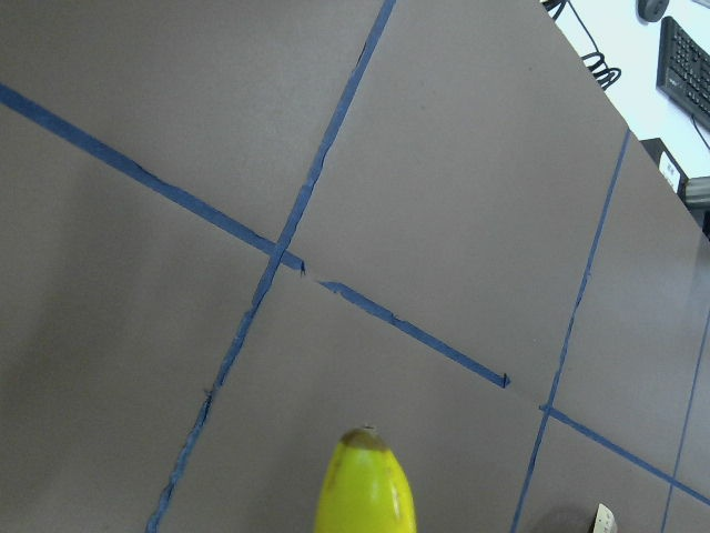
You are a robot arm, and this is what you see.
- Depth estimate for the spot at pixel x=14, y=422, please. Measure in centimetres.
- Approximately 28.3 cm.
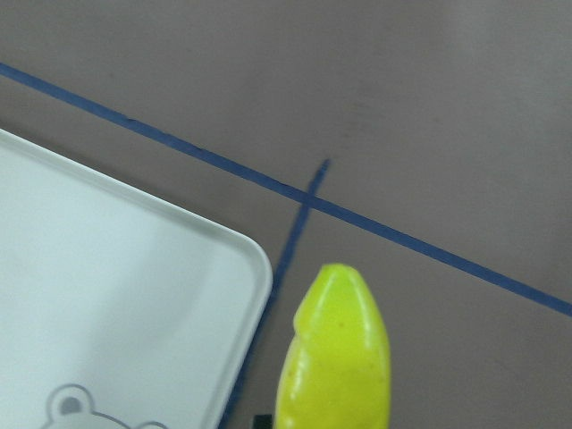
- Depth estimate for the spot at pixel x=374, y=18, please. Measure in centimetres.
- Approximately 37.3 cm.
